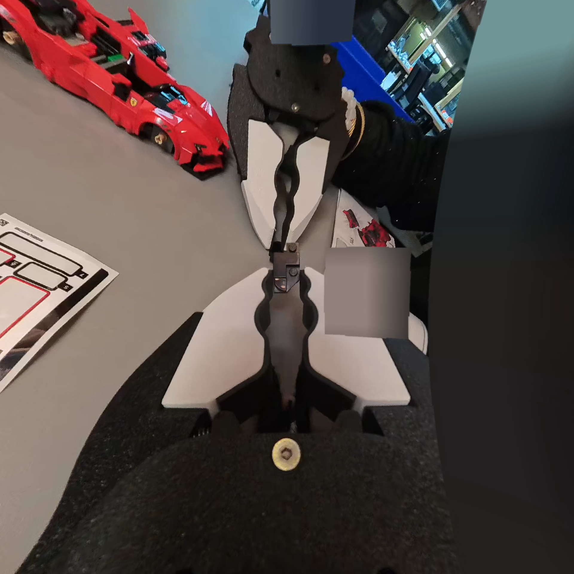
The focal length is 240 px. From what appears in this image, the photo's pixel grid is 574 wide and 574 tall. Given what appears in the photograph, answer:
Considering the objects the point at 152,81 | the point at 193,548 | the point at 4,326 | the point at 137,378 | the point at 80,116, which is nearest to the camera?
the point at 193,548

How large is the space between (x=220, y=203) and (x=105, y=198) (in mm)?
78

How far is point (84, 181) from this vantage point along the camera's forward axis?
14.2 centimetres

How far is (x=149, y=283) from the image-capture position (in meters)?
0.138

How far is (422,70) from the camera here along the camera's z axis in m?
2.953

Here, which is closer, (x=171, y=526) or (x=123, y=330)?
(x=171, y=526)

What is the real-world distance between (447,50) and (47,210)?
22.719 feet

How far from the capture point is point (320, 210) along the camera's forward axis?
0.962 ft

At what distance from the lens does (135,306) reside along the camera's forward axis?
128mm

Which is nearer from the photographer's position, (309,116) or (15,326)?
(15,326)

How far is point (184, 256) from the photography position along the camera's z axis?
0.158 metres

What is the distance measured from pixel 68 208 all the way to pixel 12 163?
3.3 cm

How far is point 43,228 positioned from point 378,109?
0.357m

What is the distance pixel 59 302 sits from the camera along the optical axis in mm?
108

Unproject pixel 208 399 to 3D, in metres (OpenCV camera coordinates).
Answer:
(-0.021, 0.030, 0.064)

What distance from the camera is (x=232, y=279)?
17.2cm

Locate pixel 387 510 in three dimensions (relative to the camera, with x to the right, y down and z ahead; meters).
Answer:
(0.018, 0.039, 0.042)

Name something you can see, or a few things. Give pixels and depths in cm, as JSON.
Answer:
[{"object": "red lego car", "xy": [108, 84], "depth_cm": 15.7}, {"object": "sticker sheet", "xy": [40, 288], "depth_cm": 10.7}, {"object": "dark sleeve", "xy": [388, 161], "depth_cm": 32.4}, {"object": "small black lego assembly", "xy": [285, 273], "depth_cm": 14.3}]
